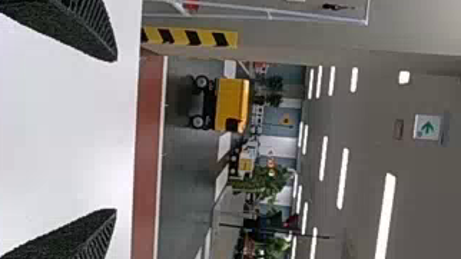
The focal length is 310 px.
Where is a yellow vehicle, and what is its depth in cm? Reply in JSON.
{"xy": [224, 118], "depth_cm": 418.2}
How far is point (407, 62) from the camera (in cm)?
228.2
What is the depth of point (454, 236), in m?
2.616
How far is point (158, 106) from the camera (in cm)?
301.5
